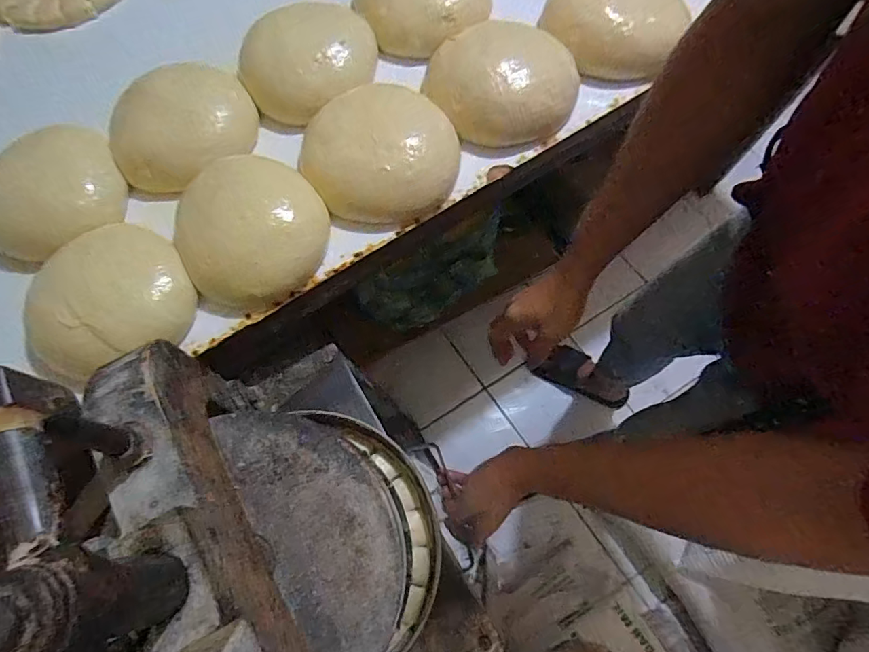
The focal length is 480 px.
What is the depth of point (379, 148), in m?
0.620
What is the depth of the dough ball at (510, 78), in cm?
66.3
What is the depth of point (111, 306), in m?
0.543
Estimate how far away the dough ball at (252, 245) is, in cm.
63.0
